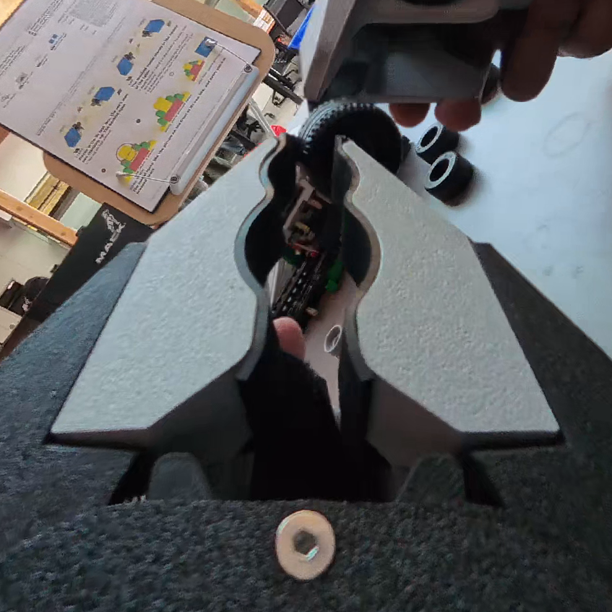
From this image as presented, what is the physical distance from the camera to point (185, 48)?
0.686 m

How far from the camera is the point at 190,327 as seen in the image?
0.267 ft

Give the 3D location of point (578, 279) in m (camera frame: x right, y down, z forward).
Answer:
(0.105, -0.012, 0.193)

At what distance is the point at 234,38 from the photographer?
0.677m

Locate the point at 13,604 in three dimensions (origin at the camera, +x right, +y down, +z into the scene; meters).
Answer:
(-0.027, 0.026, 0.053)

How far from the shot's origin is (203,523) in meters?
0.058

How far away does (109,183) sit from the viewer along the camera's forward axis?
68.1 centimetres

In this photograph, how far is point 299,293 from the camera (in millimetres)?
401

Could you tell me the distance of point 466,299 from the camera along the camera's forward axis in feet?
0.280

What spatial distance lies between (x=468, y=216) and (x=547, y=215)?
57 mm

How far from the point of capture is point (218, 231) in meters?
0.098

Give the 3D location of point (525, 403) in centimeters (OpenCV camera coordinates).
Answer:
(3.0, 1.2, 7.2)

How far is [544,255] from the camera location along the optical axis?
213 millimetres

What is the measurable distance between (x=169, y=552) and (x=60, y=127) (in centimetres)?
79.1
